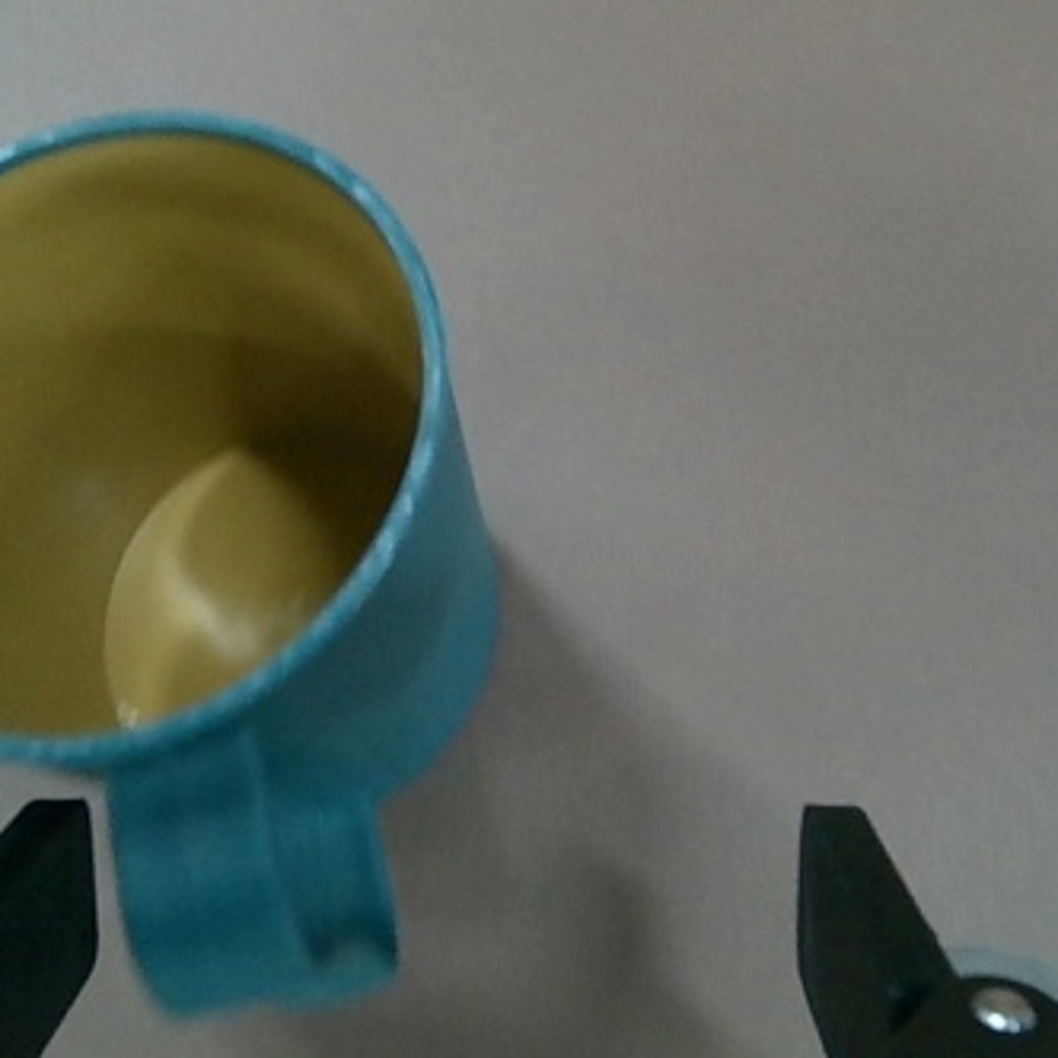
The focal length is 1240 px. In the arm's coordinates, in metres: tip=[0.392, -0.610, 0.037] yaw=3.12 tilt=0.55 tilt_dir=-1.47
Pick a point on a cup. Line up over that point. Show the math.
Cup: pixel (119, 501)
Going straight down, the gripper lands at: (482, 905)
Offset right in the picture ≈ -0.055 m
Offset up in the picture ≈ 0.059 m
Picture right, in the arm's axes = (cos(yaw), sin(yaw)) = (cos(3.12), sin(3.12)) = (-1.000, 0.022)
Picture up, in the arm's axes = (-sin(yaw), cos(yaw)) = (-0.022, -1.000)
Move = offset right × picture right + offset up × picture up = -0.055 × (-1.000, 0.022) + 0.059 × (-0.022, -1.000) = (0.054, -0.060) m
Goal = tip + move = (0.392, -0.610) + (0.054, -0.060) = (0.446, -0.670) m
Length of the move = √(0.054² + (-0.060)²) = 0.081 m
Already lined up (within 0.02 m)? 0.081 ≥ 0.02, so no
